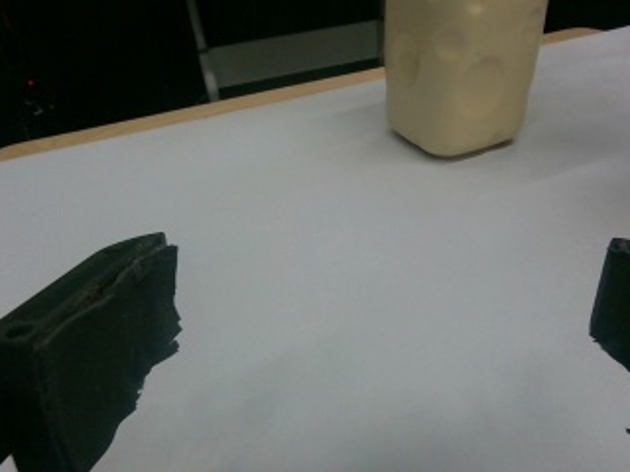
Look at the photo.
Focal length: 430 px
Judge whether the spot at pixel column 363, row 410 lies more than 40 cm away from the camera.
No.

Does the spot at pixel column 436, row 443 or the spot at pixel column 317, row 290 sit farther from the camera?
The spot at pixel column 317, row 290.

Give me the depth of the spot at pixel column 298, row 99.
Roughly 42.3 cm.

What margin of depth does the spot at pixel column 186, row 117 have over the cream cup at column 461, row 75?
Roughly 20.8 cm.

